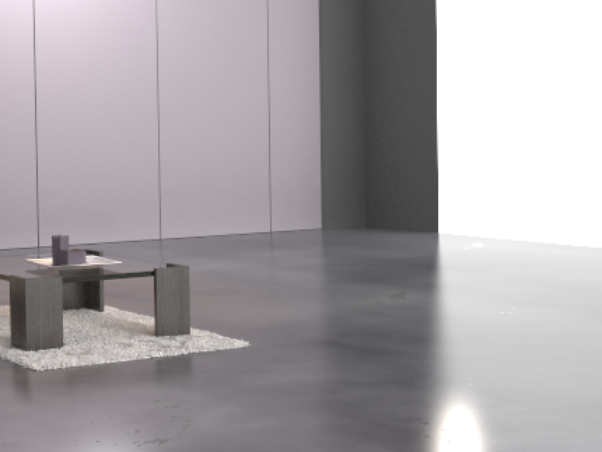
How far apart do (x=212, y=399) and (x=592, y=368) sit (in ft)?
4.40

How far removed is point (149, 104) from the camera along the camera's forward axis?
9159mm

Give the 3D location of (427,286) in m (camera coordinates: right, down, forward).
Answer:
(0.64, 0.30, 6.49)

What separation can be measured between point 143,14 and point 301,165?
1.84 m

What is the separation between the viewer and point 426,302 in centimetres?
587

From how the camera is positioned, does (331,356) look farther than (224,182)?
No

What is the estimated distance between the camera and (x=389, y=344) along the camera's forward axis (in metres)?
4.75

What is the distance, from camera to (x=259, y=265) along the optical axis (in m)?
7.50

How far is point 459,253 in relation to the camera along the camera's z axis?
812 cm

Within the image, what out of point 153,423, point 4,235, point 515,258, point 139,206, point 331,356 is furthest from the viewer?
point 139,206

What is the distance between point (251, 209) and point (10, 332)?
493 cm

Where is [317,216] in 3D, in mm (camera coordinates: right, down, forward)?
(123, -81, 10124)

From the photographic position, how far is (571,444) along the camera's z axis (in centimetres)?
329

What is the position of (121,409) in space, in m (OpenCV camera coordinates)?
(-0.53, 0.54, 3.63)

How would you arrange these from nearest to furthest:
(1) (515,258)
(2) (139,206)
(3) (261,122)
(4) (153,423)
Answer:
(4) (153,423) < (1) (515,258) < (2) (139,206) < (3) (261,122)

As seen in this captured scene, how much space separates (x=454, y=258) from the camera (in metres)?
7.86

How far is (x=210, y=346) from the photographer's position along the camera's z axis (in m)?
4.61

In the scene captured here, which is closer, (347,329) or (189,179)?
(347,329)

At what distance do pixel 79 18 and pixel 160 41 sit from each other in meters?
0.69

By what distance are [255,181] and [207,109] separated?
71 cm

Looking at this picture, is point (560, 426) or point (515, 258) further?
point (515, 258)

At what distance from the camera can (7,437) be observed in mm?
3280

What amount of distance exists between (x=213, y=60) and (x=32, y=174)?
173 centimetres
